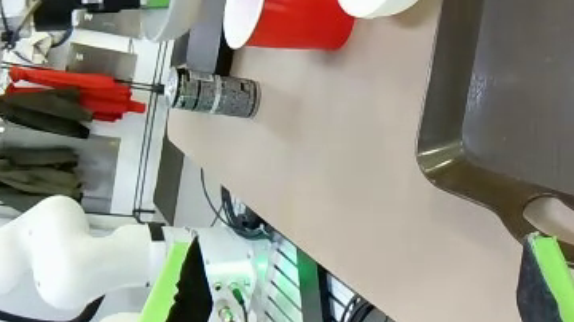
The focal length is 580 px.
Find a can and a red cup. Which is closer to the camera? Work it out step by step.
Can: at (190, 90), depth ≈ 68.7 cm
Red cup: at (281, 8), depth ≈ 50.8 cm
Compare the depths: 50.8 < 68.7
Closer to the camera: red cup
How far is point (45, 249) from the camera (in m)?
0.82
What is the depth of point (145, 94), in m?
3.79
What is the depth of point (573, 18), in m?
0.34
